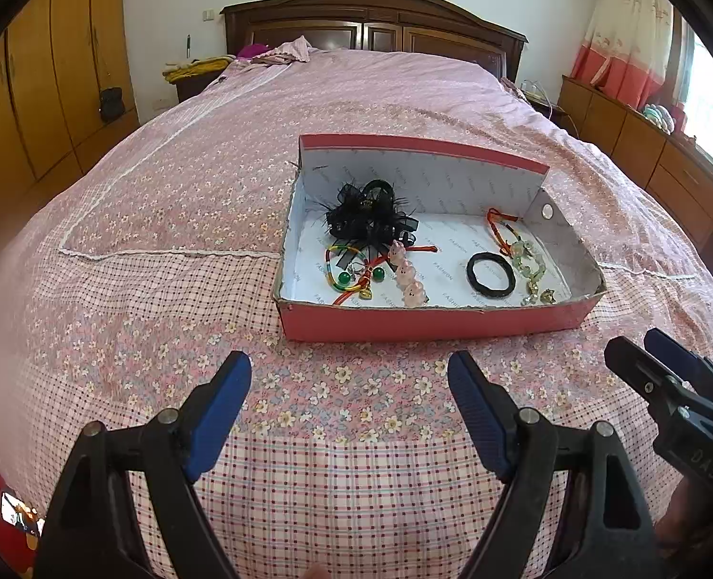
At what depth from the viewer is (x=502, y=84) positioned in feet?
4.538

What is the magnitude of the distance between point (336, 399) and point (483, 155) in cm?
26.0

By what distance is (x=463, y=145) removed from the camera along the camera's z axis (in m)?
0.247

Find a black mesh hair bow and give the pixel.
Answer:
(366, 215)

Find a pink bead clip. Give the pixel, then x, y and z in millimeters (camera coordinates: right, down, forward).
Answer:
(407, 276), at (41, -10, 233)

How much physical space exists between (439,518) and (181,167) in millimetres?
514

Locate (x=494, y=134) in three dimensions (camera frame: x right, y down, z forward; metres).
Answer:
(0.325, -0.356, 0.556)

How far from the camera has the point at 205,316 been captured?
8.07 inches

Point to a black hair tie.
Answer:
(471, 272)

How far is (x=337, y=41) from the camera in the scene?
1.314m

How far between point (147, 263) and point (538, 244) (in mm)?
428

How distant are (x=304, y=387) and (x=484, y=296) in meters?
0.166

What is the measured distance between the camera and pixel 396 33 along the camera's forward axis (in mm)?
1284

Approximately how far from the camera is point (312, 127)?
0.476 meters

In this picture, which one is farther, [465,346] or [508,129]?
[508,129]

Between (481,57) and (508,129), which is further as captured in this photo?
(481,57)

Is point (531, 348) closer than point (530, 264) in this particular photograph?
Yes

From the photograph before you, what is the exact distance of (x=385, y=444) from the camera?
161 mm

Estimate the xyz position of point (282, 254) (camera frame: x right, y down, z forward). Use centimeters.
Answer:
(-5.0, -2.4, 19.4)

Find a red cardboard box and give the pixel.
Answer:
(423, 320)

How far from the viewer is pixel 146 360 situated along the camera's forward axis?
0.174 metres
